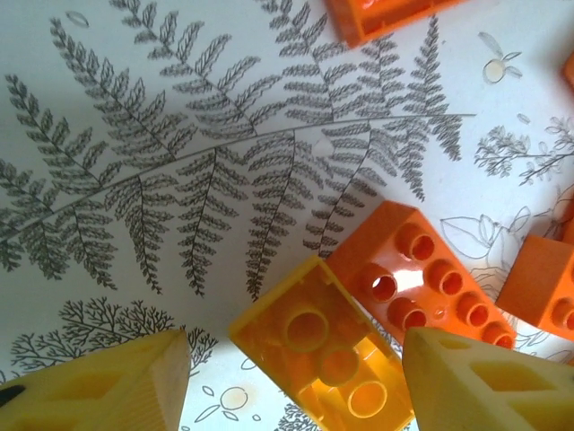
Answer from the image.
- the surface at <195, 301> distance from lens: 11.0 centimeters
- the surface at <407, 227> range from camera: 10.3 centimeters
- Euclidean distance the surface at <189, 130> to the surface at <407, 227>: 7.0 centimeters
- real distance the surface at <195, 301> to the surface at <351, 224>: 5.6 centimeters
- the surface at <189, 130> camera depth: 10.1 centimeters
- the surface at <221, 322> z distance from camera: 11.3 centimeters
- the surface at <351, 224> depth (from camera): 11.8 centimeters
